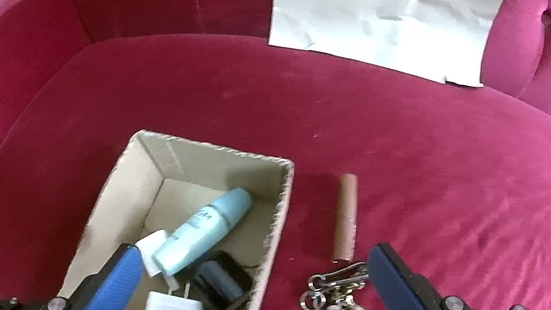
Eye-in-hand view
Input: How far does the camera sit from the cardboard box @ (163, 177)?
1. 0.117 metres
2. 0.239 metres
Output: 2
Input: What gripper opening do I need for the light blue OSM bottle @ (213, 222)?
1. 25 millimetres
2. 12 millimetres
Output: 1
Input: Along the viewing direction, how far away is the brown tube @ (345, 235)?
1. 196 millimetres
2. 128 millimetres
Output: 1
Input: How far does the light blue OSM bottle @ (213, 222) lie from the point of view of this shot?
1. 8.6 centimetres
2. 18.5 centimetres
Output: 2
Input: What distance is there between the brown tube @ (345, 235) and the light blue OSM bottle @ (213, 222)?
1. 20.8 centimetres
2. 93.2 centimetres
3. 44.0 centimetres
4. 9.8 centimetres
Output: 4
